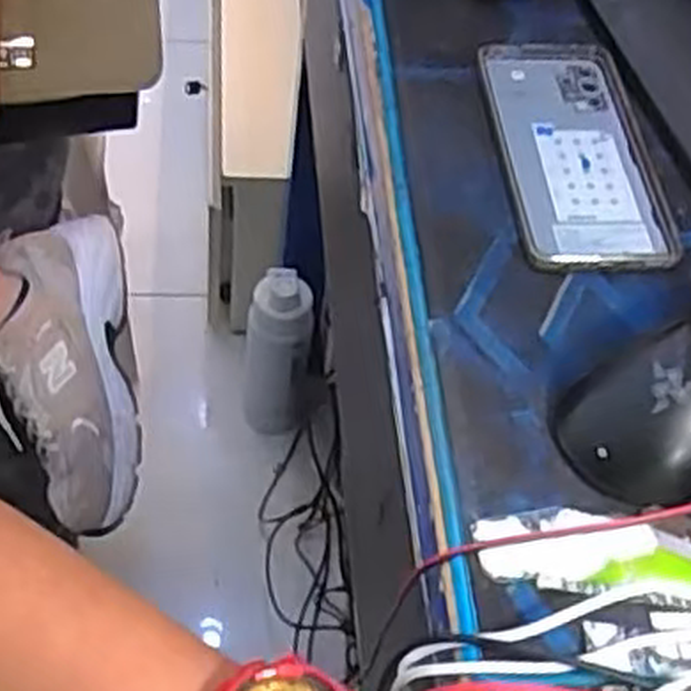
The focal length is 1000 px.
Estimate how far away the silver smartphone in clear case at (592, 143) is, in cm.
53.3
